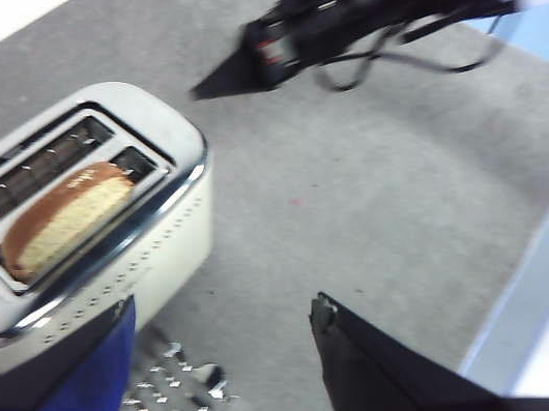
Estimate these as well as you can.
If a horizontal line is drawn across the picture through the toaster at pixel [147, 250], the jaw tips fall below it.
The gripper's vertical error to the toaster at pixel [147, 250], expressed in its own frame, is 0.091 m down.
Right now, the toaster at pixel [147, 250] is 0.262 m from the gripper tips.
